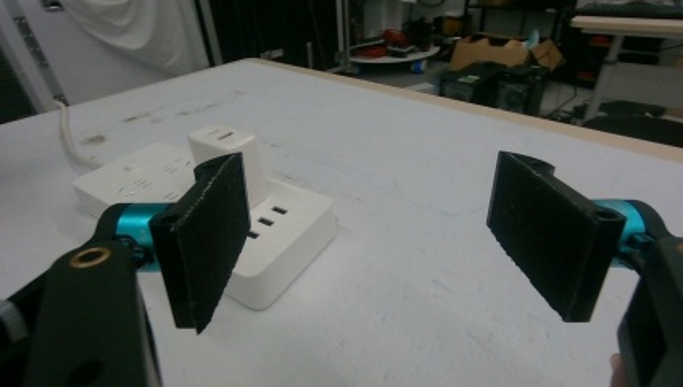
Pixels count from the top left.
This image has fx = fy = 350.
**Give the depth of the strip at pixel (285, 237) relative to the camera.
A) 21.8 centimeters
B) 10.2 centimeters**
A

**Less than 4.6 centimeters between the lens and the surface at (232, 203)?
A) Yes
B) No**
B

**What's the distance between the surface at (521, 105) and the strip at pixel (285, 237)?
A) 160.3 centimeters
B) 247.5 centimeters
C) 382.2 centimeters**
A

